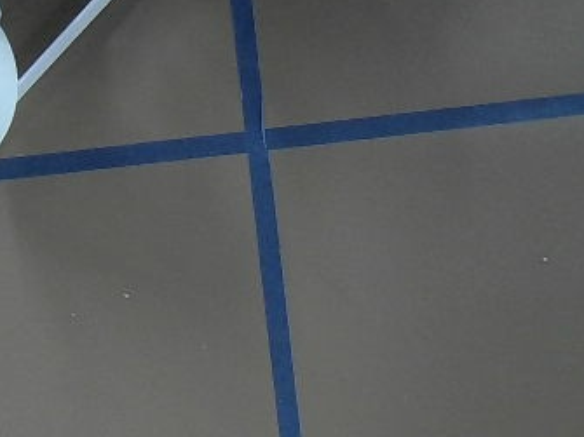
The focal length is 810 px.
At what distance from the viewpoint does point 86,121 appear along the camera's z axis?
0.37 metres

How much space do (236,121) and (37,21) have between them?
0.10 metres

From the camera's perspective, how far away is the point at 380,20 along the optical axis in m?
0.39

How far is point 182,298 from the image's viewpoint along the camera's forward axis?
14.46 inches

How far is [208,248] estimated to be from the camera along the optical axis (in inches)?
14.58

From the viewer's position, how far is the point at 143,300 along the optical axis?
1.198 feet

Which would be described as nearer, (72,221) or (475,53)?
(72,221)

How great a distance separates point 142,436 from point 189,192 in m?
0.11

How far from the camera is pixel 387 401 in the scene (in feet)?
1.23

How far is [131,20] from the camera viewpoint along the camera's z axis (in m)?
0.37

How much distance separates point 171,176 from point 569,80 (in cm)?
18.7

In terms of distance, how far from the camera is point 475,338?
38.1cm

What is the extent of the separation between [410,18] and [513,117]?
0.07 meters

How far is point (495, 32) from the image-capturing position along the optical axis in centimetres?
39.2

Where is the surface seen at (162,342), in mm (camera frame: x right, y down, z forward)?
(-59, 56, 365)

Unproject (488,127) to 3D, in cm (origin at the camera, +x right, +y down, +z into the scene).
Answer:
(8.9, -4.1, 38.9)

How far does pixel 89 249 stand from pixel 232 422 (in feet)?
0.34

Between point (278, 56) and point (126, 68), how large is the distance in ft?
0.23

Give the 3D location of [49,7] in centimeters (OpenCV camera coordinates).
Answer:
(-10.9, -9.5, 36.8)
